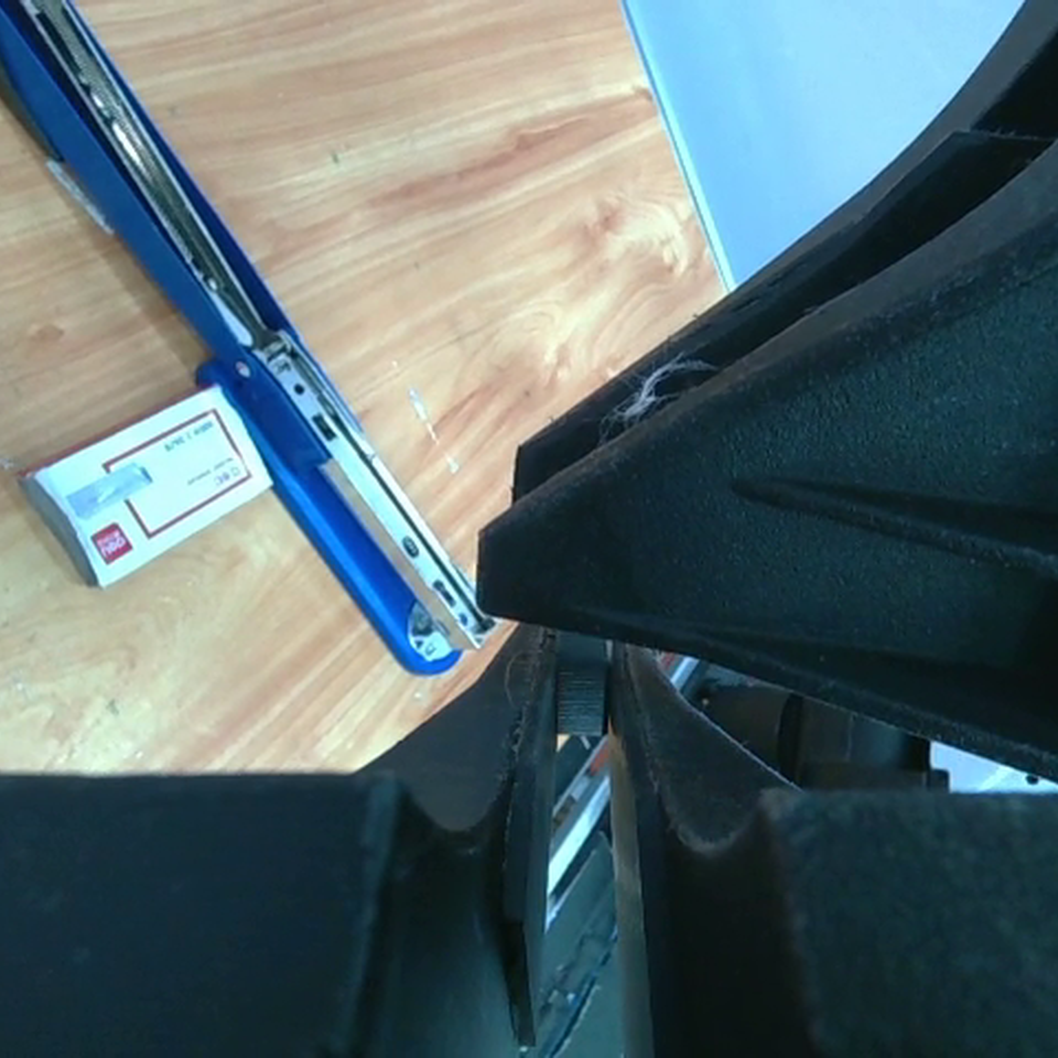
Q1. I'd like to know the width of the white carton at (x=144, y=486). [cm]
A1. Close to 3.9 cm.

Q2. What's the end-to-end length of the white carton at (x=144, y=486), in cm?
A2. It comes to about 6.7 cm.

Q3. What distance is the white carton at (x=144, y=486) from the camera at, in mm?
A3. Estimated at 268 mm.

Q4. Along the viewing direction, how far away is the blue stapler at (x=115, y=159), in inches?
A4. About 10.1 in.

